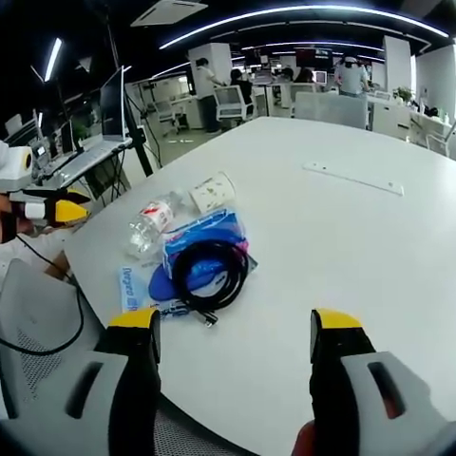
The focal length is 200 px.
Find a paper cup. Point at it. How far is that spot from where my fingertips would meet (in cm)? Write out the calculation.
Where the fingertips would meet: at (246, 303), depth ≈ 12.8 cm
Paper cup: at (215, 192), depth ≈ 39.2 cm
Forward = object depth - fingertip depth = 39.2 - 12.8 = 26.4 cm
Right of the fingertips ≈ -4.0 cm
Down from the fingertips ≈ -11.4 cm
Straight-line distance = √(forward² + right² + down²) = √(26.4² + (-4.0)² + (-11.4)²) = 29.0 cm
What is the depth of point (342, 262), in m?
0.274
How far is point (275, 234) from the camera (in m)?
0.347
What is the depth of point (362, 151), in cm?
57.2
